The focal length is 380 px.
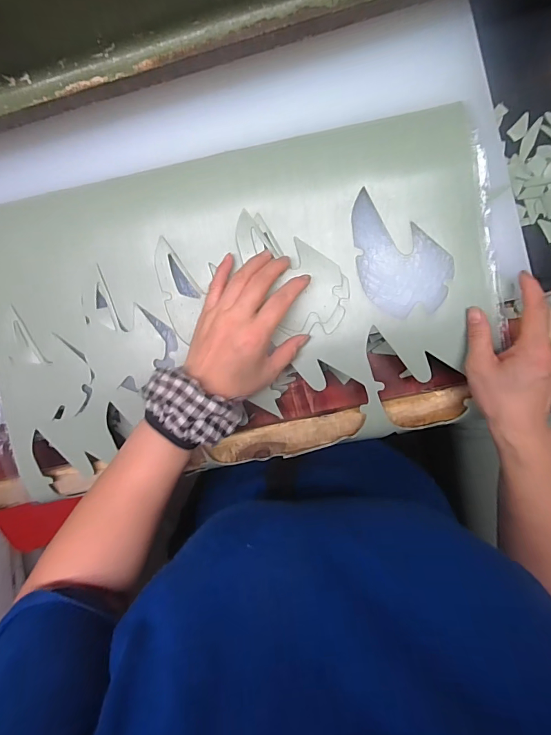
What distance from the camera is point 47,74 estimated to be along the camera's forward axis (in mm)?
306

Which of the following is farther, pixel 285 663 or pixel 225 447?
pixel 225 447

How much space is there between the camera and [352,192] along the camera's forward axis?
14.32 inches

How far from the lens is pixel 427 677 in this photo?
0.668ft

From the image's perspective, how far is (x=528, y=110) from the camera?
37.9cm

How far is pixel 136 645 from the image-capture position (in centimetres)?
21.6

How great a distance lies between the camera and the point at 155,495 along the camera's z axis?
1.101 feet

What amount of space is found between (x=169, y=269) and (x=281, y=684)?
1.103 ft

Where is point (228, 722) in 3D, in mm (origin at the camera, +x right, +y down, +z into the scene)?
(-21, 154, 182)

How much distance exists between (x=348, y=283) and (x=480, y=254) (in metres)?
0.128

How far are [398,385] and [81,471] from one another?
1.204 ft

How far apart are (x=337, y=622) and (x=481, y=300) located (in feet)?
0.994

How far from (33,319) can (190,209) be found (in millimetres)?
209

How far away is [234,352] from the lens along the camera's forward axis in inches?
13.11

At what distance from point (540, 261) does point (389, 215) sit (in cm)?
17.1

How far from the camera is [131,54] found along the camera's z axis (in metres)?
0.302

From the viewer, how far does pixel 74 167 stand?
0.368m

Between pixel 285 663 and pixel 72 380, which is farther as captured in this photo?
pixel 72 380

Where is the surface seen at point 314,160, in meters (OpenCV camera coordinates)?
(0.037, -0.203, 0.356)

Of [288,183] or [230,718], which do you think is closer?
[230,718]

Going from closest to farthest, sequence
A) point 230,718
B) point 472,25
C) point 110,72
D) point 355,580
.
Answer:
1. point 230,718
2. point 355,580
3. point 110,72
4. point 472,25

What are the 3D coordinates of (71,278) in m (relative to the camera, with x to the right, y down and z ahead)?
(-0.218, -0.099, 0.394)

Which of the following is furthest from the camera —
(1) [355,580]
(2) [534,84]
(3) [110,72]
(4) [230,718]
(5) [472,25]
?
(2) [534,84]
